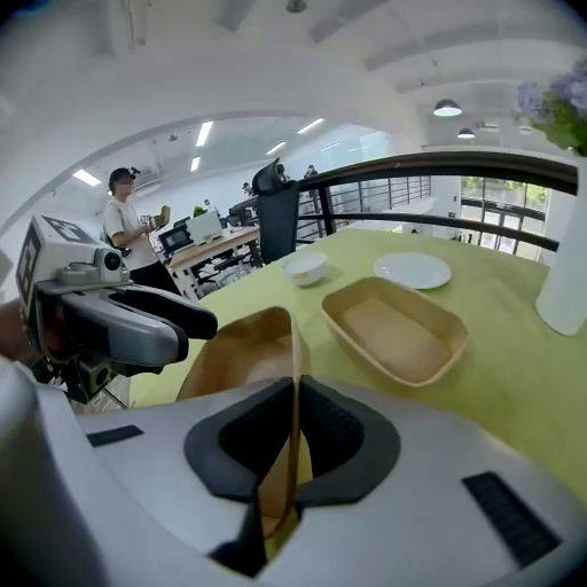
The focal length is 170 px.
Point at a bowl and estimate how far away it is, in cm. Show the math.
Position in the image: (305, 267)
Endpoints: (283, 269), (326, 269)
Apparent span = 326 - 283 = 43 px
True span ≈ 9.0 cm
Distance from the camera = focal length × true span / apparent span = 170 × 9.0 / 43 = 35.6 cm
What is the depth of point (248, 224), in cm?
191.6
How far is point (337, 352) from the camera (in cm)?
20.6
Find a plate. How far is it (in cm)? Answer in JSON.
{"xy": [413, 269], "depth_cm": 29.7}
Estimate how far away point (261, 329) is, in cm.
17.0
